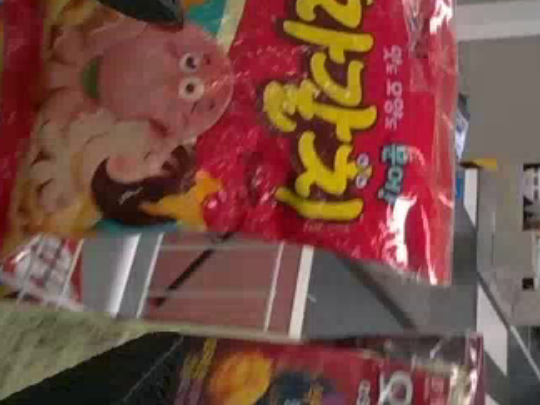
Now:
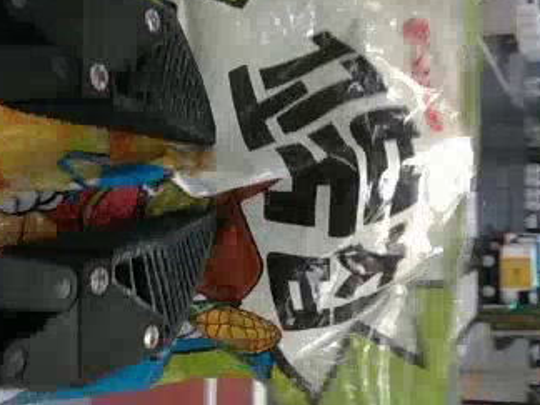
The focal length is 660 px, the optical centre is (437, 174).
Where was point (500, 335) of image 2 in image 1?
out of view
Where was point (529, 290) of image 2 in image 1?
out of view
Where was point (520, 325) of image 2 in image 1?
out of view
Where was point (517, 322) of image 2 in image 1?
out of view
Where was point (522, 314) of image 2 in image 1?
out of view
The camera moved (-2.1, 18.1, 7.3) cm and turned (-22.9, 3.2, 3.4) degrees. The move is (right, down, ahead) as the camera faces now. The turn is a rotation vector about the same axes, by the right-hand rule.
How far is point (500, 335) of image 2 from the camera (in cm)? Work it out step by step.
Match in image 1: out of view, so can't triangulate
Depth ≈ 671.3 cm
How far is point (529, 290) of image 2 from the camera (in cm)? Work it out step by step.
Match in image 1: out of view, so can't triangulate
Depth ≈ 680.6 cm
